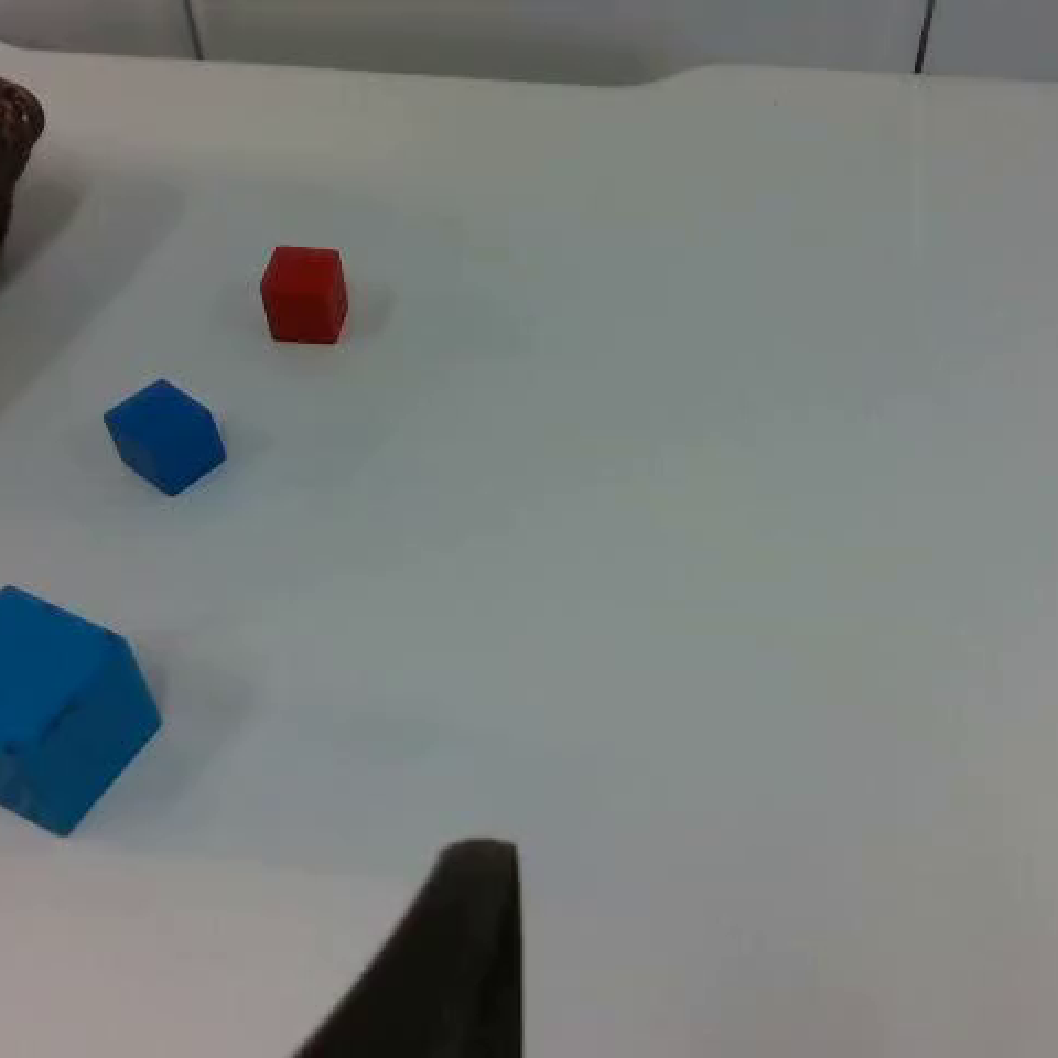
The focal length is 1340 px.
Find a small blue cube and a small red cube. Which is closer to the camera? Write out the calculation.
Small blue cube: pixel (168, 435), depth ~ 51.8 cm
Small red cube: pixel (303, 292), depth ~ 57.1 cm
Compare the depths: 51.8 < 57.1
Answer: small blue cube
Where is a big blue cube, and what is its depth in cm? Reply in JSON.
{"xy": [31, 708], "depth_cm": 40.8}
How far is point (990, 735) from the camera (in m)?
0.46
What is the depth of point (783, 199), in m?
0.66
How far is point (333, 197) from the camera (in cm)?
66.1
